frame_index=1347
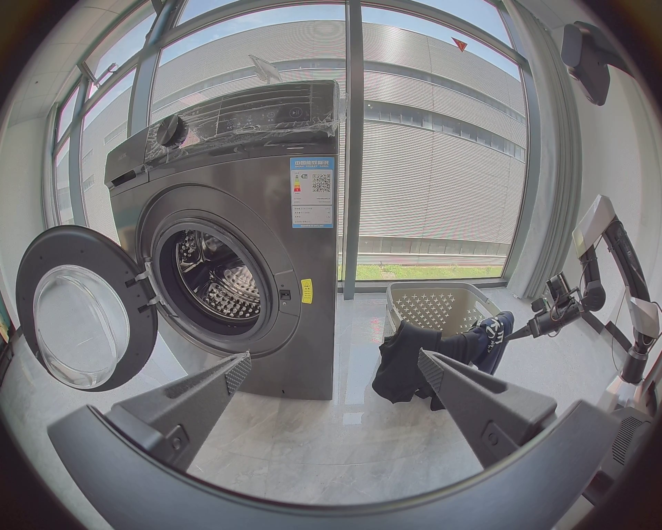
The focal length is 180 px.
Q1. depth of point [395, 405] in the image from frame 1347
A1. 51.7 centimetres

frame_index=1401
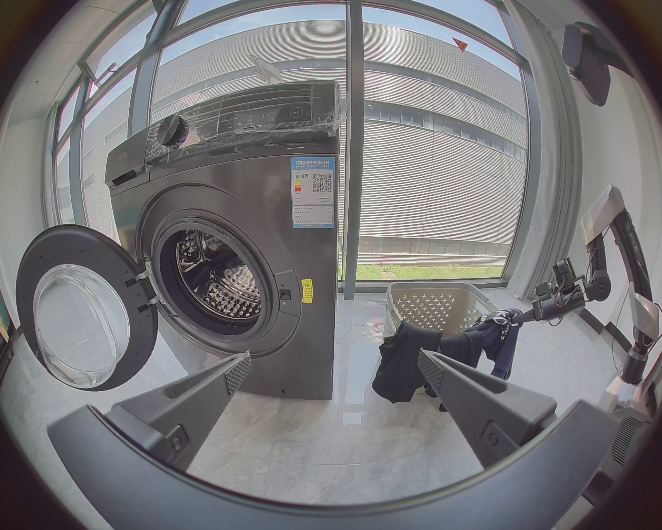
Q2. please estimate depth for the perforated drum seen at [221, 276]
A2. 67.8 centimetres

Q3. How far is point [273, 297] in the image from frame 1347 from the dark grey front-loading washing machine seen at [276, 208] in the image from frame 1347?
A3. 18.2 centimetres

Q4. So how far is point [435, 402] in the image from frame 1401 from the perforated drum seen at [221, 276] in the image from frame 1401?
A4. 98.0 centimetres

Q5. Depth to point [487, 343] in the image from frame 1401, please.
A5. 38.0 centimetres

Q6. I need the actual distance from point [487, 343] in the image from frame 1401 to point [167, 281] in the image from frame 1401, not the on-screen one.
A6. 90.0 centimetres

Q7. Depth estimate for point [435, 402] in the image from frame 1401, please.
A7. 49.8 centimetres

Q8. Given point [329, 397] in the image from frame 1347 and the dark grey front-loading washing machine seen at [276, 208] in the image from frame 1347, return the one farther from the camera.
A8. point [329, 397] in the image from frame 1347

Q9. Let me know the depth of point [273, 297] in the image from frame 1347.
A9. 35.6 centimetres

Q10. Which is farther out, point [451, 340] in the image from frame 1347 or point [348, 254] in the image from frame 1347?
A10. point [348, 254] in the image from frame 1347

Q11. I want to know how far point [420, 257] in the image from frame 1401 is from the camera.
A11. 118.2 centimetres

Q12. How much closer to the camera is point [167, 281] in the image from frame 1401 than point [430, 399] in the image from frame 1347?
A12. 14.0 centimetres

